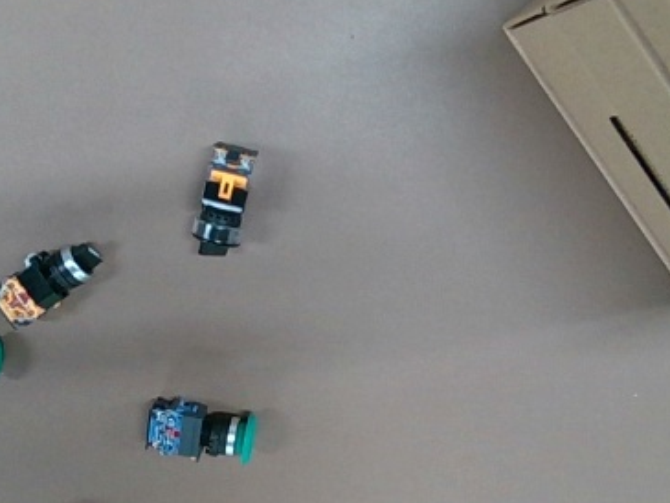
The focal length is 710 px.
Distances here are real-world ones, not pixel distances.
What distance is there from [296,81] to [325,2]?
5.4cm

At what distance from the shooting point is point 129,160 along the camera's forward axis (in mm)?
495

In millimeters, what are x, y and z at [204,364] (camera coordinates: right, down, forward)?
(-98, 85, 525)

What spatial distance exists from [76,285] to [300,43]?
22.8 cm

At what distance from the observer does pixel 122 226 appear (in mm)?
503

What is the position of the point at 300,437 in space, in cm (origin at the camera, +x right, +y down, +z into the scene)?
(-2.7, 14.4, 53.9)

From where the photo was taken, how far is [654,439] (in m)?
0.552

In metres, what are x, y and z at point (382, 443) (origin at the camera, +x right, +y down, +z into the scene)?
(0.036, 0.149, 0.543)

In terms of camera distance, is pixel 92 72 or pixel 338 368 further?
pixel 338 368

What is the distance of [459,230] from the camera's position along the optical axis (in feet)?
1.689

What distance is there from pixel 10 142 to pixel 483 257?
345 millimetres

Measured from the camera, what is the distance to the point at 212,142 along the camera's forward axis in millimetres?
496

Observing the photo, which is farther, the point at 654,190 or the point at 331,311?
the point at 331,311

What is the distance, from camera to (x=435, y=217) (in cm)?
51.2

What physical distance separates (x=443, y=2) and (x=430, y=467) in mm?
338

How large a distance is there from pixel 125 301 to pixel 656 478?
431 millimetres

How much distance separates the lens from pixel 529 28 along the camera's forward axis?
44.7 cm

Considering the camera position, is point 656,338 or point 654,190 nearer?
point 654,190

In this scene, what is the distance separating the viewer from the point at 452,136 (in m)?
0.502

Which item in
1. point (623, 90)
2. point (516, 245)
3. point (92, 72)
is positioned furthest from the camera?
point (516, 245)

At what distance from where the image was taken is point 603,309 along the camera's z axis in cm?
53.1

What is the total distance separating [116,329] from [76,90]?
6.77 inches

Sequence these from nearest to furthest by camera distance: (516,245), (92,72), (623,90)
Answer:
(623,90) < (92,72) < (516,245)
